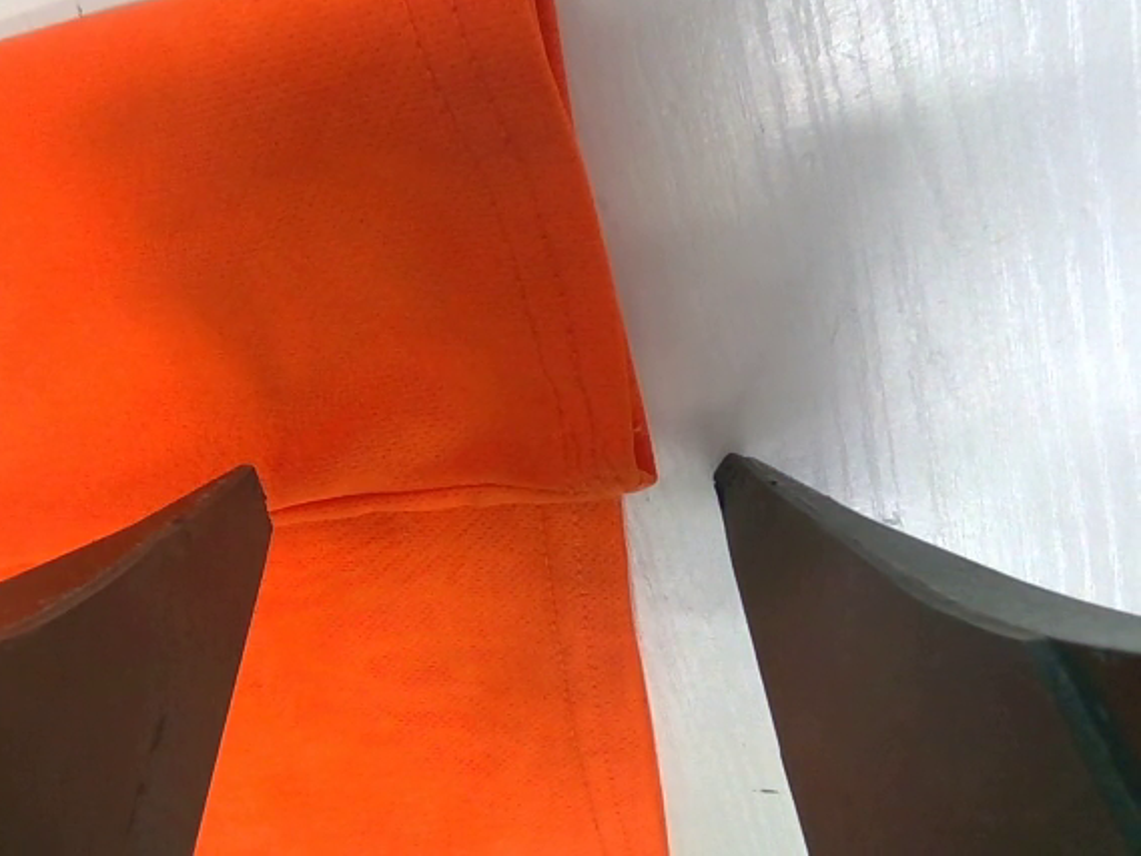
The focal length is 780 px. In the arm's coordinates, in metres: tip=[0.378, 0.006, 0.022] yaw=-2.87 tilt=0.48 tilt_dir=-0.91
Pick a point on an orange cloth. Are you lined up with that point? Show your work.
Orange cloth: pixel (261, 219)
Where the gripper would land: (496, 471)
Offset right in the picture ≈ -0.042 m
Offset up in the picture ≈ 0.048 m
Picture right, in the arm's axes = (cos(yaw), sin(yaw)) = (cos(-2.87), sin(-2.87)) = (-0.963, -0.268)
Picture up, in the arm's axes = (-sin(yaw), cos(yaw)) = (0.268, -0.963)
Move = offset right · picture right + offset up · picture up = -0.042 · (-0.963, -0.268) + 0.048 · (0.268, -0.963) = (0.053, -0.035) m
Goal = tip + move = (0.378, 0.006) + (0.053, -0.035) = (0.431, -0.029) m
Length of the move = √(0.053² + (-0.035)²) = 0.064 m
Lined up (within 0.02 m)? 0.064 ≥ 0.02, so no
